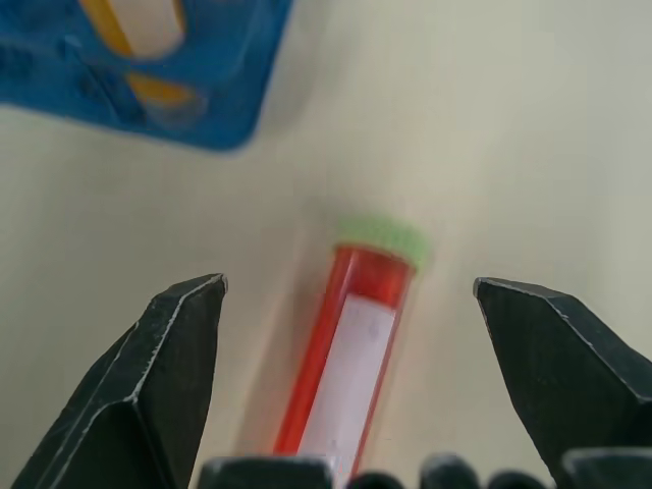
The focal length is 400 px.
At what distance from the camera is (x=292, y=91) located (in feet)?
0.649

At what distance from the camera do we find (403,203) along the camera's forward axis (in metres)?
0.185

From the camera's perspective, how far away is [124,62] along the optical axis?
136 millimetres

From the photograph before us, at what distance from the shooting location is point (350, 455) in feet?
0.462

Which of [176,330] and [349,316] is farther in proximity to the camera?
[349,316]

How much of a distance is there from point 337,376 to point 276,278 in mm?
48

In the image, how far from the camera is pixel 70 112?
172mm

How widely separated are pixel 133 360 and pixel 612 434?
0.242 feet

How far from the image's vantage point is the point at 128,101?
16.3cm

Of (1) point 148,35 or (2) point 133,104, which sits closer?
(1) point 148,35

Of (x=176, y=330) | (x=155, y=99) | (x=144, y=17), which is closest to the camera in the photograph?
(x=176, y=330)

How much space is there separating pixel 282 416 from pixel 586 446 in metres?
0.111

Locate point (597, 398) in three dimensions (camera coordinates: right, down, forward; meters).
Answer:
(0.043, 0.024, 0.063)

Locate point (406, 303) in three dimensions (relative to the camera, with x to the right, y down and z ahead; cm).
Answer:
(3.5, 2.5, 16.8)

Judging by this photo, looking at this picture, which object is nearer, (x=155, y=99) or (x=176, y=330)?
(x=176, y=330)

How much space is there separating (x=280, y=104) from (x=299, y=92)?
12mm

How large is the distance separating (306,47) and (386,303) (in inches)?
5.42

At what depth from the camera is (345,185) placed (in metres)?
0.185

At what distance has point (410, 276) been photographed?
0.540 ft

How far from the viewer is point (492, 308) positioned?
0.312 ft

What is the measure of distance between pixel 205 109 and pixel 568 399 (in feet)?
0.537

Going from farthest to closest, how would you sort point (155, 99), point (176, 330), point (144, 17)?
point (155, 99) → point (144, 17) → point (176, 330)

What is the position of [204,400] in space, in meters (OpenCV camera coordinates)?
(-0.024, 0.031, 0.080)
